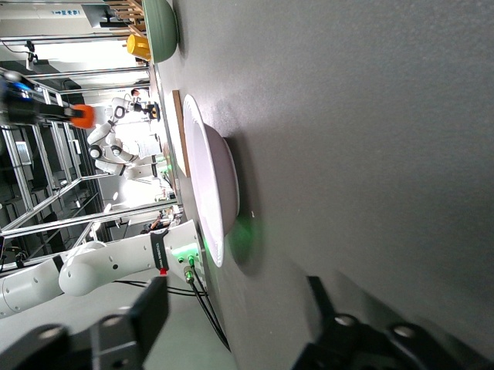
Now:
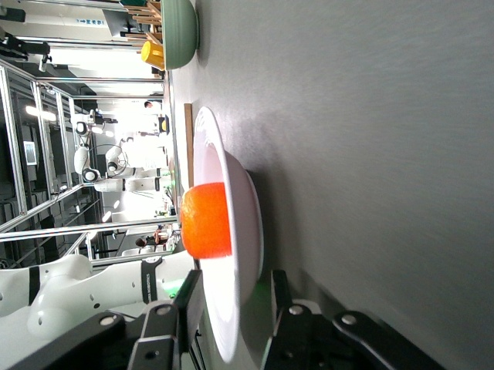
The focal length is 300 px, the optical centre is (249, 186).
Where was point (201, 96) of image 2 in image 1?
[185, 84]
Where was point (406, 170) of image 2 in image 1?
[282, 118]
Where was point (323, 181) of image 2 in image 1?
[258, 132]
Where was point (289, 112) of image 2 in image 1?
[240, 93]
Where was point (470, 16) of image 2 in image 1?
[287, 51]
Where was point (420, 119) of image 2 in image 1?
[282, 94]
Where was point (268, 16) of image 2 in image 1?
[223, 30]
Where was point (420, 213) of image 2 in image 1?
[288, 137]
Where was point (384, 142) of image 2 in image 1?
[275, 106]
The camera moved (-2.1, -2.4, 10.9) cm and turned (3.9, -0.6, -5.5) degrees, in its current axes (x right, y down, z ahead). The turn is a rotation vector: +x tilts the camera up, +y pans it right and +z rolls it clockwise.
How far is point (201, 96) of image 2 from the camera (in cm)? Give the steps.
In image 1: (185, 84)
Lens distortion: small
Without the rotation = (185, 84) rotated by (-3.9, 0.6, 5.5) degrees = (198, 101)
Shift in y = 101 − 96 = 5 px, too small to triangulate
Depth by eye ≈ 50.8 cm
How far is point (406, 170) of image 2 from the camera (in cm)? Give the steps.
In image 1: (282, 118)
Lens distortion: small
Without the rotation = (282, 118) rotated by (-3.9, 0.6, 5.5) degrees = (290, 143)
Shift in x = 290 − 406 = -116 px
Pixels from centre = 290 − 249 = 41 px
Depth = (focal length × move right − pixels from centre × move ahead) / shift = (300 × (-2.1) − 41 × 10.9) / (-116) = (-630 − 446.9) / (-116) = -1076.9 / (-116) = 9.3 cm
